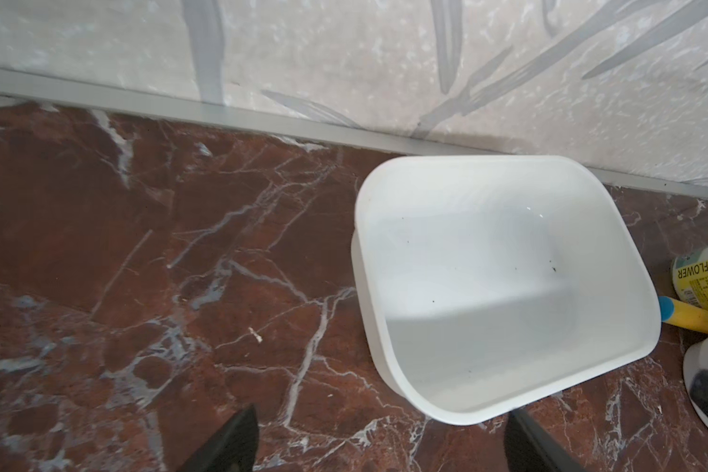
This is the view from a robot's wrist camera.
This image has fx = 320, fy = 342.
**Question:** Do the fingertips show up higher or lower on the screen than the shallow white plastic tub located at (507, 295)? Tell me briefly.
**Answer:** In the picture, the fingertips appear lower than the shallow white plastic tub located at (507, 295).

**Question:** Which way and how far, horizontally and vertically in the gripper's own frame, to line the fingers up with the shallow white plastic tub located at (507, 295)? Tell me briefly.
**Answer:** Shift 11.8 centimetres right and 8.4 centimetres down.

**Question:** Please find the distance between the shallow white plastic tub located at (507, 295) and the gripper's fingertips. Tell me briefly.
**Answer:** It's 23.2 centimetres.

